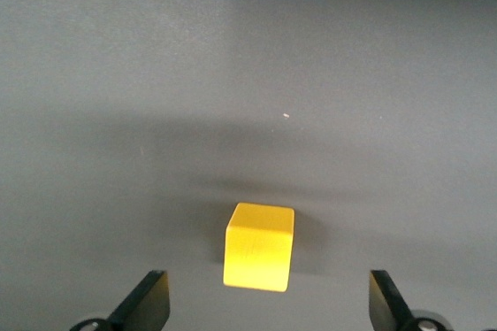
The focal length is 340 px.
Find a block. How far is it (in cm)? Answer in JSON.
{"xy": [257, 246], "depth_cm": 25.1}
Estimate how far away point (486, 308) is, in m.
0.314
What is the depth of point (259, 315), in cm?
32.4
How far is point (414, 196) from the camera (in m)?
0.291
